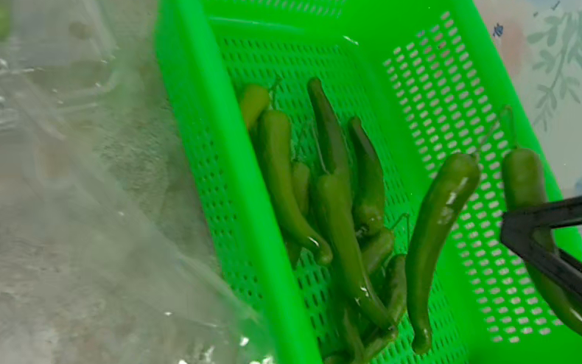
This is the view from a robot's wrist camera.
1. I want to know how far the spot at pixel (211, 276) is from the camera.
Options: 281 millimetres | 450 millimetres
281 millimetres
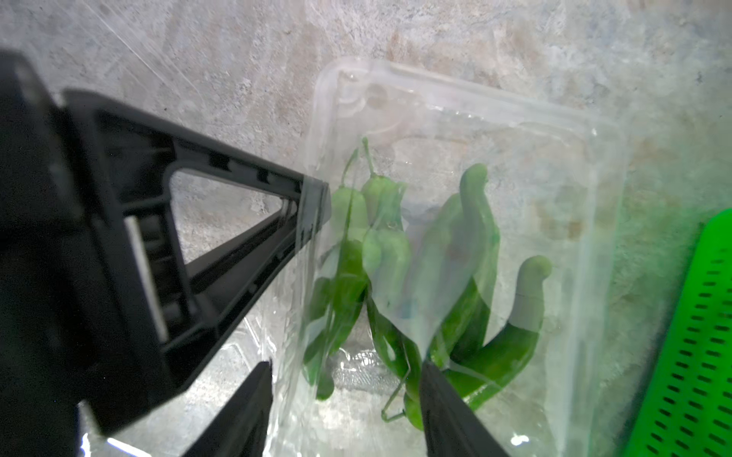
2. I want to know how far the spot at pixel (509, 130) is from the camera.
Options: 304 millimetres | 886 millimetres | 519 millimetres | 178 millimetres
178 millimetres
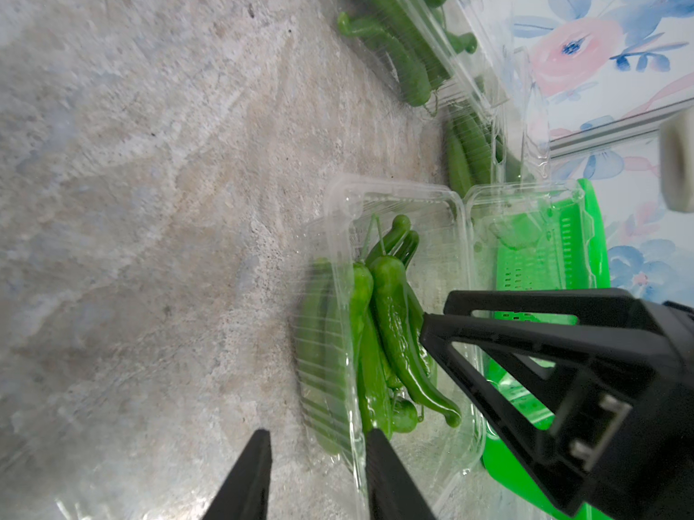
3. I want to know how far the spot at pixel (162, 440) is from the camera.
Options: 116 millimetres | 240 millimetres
116 millimetres
